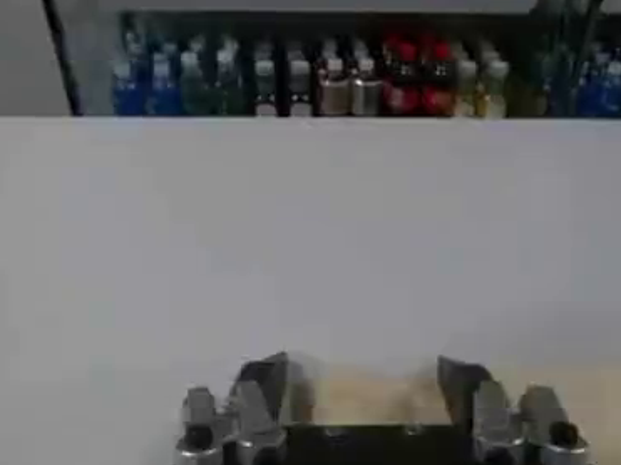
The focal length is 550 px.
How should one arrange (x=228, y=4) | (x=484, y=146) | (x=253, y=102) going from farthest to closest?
(x=253, y=102) → (x=228, y=4) → (x=484, y=146)

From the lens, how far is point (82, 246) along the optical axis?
1.003 ft

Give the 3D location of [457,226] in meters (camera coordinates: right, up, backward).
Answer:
(0.087, 0.003, -0.324)

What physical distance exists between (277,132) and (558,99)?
90.8 cm

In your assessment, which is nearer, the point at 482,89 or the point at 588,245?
the point at 588,245

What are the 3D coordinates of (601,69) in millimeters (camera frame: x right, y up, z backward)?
(647, 362, -1201)

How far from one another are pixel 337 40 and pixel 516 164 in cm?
97.8

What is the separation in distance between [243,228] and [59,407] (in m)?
0.137

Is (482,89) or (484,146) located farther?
(482,89)

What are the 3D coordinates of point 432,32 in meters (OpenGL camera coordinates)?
(0.271, 0.440, -1.212)

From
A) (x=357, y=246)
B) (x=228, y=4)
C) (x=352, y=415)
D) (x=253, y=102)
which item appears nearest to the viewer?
(x=352, y=415)

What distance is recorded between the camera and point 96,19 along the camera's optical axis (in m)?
1.108

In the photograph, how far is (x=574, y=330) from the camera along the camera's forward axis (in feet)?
0.838

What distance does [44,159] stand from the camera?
1.259 feet

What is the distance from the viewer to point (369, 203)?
343 millimetres

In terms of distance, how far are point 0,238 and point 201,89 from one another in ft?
2.940

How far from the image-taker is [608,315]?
264 millimetres

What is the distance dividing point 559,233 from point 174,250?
221 millimetres

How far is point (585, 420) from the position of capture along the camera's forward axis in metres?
0.214

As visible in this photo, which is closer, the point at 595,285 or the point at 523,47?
the point at 595,285

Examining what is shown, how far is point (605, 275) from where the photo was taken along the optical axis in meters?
0.289

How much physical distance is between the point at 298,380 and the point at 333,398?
1.7cm

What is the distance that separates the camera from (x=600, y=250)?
307 mm
